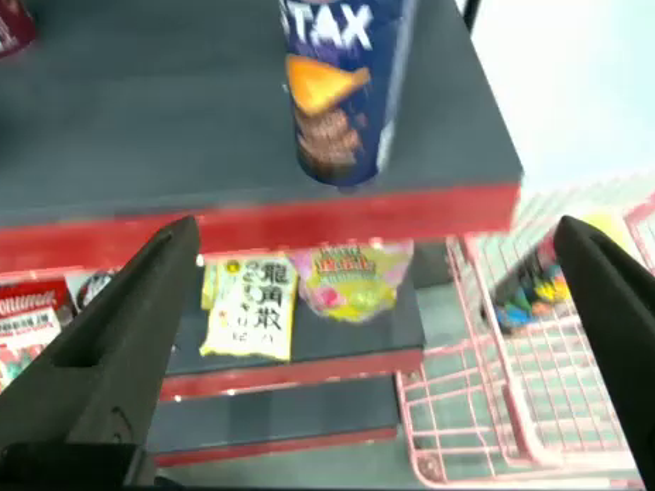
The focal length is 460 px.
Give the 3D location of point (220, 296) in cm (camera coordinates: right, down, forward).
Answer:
(-15.5, 7.6, 69.5)

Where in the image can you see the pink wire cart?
[508, 404]

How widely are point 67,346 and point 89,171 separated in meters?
0.290

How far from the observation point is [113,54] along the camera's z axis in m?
0.406

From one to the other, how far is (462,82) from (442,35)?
6.0 cm

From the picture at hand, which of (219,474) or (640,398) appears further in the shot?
(219,474)

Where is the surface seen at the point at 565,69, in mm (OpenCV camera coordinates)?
(845, -624, 1658)

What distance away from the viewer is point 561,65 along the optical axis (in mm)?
1665

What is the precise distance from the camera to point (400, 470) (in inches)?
40.96

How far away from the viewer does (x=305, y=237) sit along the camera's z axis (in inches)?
13.15

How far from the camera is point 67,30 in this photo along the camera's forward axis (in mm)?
426

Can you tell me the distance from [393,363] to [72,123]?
0.517 m

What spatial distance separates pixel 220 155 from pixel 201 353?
419 millimetres

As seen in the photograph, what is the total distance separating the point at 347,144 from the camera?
0.273 m

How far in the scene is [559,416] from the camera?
1055 mm

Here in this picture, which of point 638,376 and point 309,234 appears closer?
point 638,376

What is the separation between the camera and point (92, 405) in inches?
2.86
